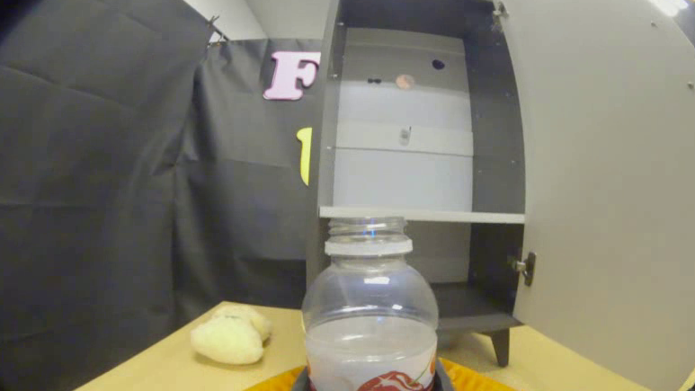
| camera range to the spot at x=476, y=254 | 627mm |
| depth of the spot at x=509, y=131 | 509mm |
| the grey cabinet seen at x=407, y=149 to the pale yellow soft toy seen at x=229, y=335 depth separation | 274mm |
| distance from camera to the spot at x=236, y=295 | 1031mm |
| depth of the spot at x=468, y=209 | 721mm |
| Distance (the pale yellow soft toy seen at x=229, y=335, the spot at x=468, y=209) | 666mm |
